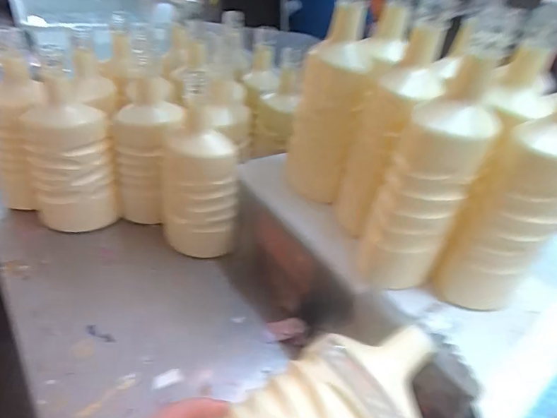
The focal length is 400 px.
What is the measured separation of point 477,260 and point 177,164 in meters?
0.349

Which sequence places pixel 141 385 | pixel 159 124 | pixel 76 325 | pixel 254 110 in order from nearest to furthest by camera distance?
pixel 141 385
pixel 76 325
pixel 159 124
pixel 254 110

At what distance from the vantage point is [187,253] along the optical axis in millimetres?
580

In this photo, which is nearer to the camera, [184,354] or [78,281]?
[184,354]

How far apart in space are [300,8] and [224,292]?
964 mm

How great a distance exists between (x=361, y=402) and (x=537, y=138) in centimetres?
24.7

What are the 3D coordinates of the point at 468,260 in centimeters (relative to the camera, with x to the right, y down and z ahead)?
(18.1, 4.9, 37.8)

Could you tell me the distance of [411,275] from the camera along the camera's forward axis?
0.402 m

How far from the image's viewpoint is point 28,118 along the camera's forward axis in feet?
1.687

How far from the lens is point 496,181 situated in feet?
1.073

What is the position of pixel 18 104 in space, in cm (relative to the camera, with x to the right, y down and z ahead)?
(-33.7, -13.5, 51.3)

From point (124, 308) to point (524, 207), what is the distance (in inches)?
17.96

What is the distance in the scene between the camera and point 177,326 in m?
0.491

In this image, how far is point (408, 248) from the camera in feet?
1.238

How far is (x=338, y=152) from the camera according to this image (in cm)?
49.1

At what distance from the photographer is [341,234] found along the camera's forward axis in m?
0.468

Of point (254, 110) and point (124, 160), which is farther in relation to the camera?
point (254, 110)

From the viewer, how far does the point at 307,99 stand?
0.478 m

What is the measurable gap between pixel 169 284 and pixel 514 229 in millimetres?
420

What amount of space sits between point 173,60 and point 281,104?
234 mm

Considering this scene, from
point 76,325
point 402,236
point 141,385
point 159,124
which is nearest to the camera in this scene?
point 402,236

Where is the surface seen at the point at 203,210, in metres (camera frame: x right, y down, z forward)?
(-0.100, 0.001, 0.531)

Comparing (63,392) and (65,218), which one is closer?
(63,392)
